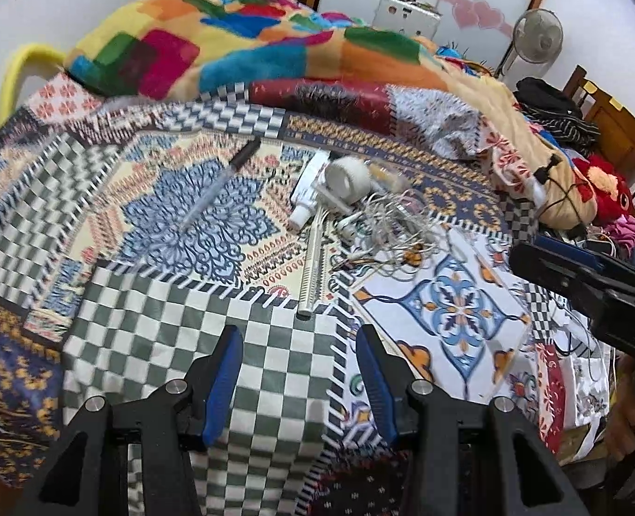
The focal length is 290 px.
does the spot at (144, 63) exceed 0.19 metres in distance from the camera
Yes or no?
yes
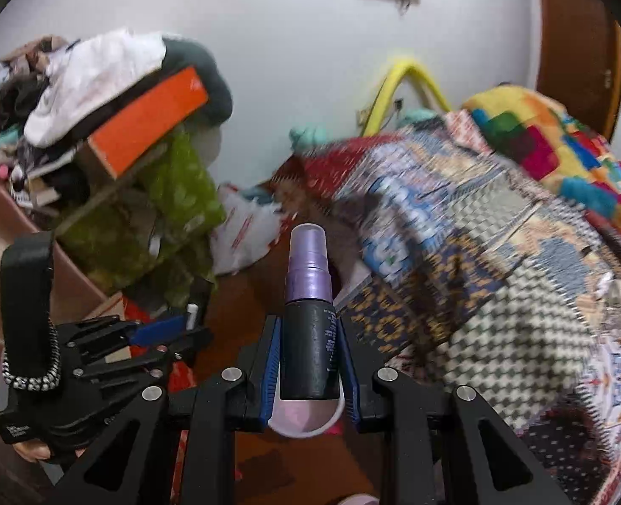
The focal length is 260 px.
does the spot at (307, 145) exceed 0.4 metres in distance from the camera
Yes or no?
yes
